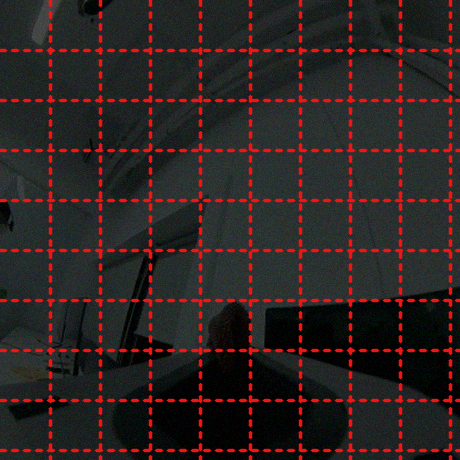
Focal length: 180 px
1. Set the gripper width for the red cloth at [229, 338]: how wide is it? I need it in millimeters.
approximately 22 millimetres
